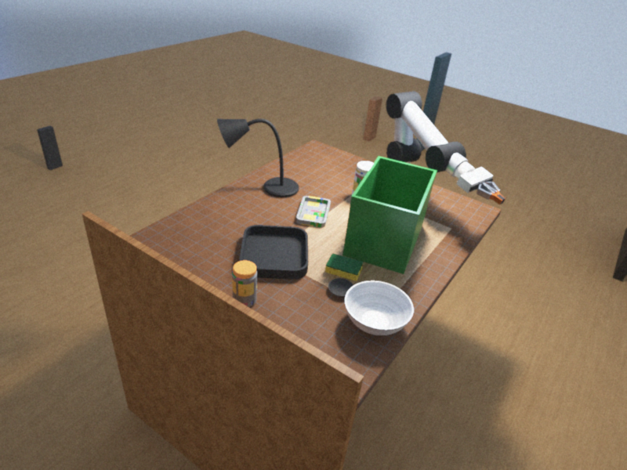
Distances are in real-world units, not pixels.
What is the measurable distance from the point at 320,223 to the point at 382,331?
21.18 inches

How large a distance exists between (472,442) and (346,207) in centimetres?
105.8

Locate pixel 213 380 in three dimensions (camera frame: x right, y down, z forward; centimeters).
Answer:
(-27.8, 40.4, 131.7)

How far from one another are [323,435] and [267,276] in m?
0.469

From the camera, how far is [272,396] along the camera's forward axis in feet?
3.836

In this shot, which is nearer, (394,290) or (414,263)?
(394,290)

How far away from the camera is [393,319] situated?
1281 mm

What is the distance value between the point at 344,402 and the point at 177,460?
1.014 meters

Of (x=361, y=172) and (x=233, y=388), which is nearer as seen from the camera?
(x=233, y=388)

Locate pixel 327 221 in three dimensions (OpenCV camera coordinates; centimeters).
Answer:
(5.1, -4.8, 165.7)

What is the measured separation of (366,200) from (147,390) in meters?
1.012

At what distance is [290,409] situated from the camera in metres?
1.146

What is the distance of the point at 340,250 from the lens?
1.526 m

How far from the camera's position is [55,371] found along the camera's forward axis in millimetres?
1972

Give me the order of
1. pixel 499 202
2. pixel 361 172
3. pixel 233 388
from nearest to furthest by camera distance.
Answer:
pixel 233 388 < pixel 499 202 < pixel 361 172

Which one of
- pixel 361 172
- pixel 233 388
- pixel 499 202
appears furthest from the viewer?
pixel 361 172

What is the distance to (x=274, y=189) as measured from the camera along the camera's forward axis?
5.791ft

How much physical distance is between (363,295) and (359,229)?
217 mm

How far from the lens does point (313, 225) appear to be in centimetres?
162.2

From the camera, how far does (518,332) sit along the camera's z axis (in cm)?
238.8

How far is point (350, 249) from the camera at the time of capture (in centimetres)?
148.0

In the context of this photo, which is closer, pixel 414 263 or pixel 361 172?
pixel 414 263

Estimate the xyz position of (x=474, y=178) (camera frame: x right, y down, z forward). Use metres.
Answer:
(0.521, -0.184, 1.534)
